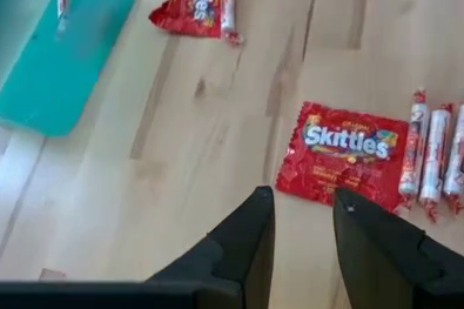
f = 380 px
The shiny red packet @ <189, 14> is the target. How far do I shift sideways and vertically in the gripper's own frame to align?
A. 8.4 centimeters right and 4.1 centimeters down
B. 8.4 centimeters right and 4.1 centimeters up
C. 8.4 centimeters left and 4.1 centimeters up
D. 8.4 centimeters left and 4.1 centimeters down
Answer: C
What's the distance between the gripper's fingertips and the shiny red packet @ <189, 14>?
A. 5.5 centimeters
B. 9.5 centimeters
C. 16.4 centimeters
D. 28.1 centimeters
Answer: D
